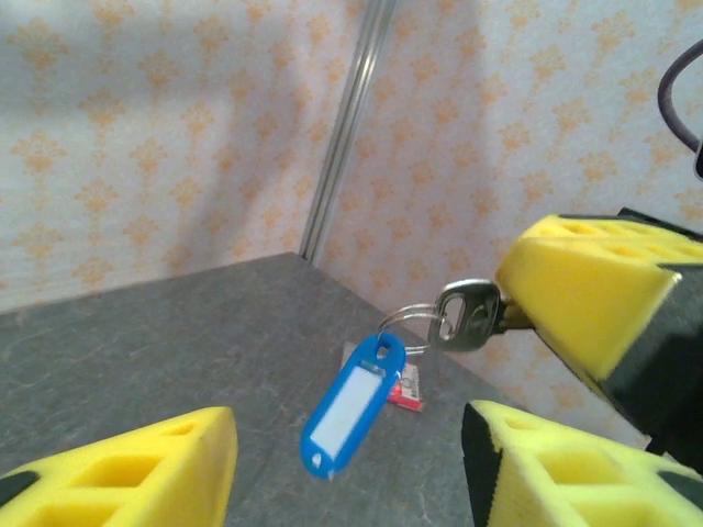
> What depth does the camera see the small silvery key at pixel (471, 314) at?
0.134 meters.
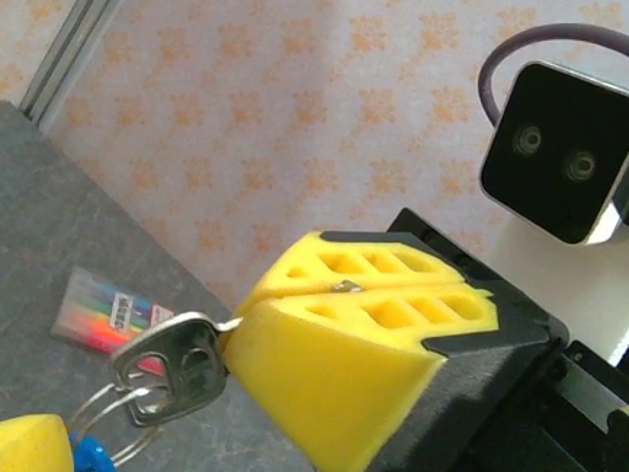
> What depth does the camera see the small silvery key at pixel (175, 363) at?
0.107 meters.
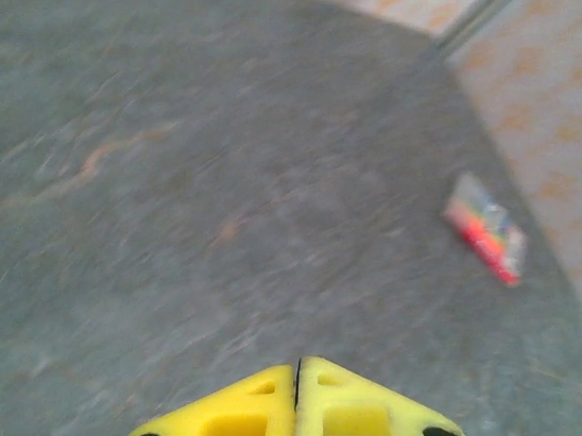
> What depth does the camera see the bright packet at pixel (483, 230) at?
0.526 meters.
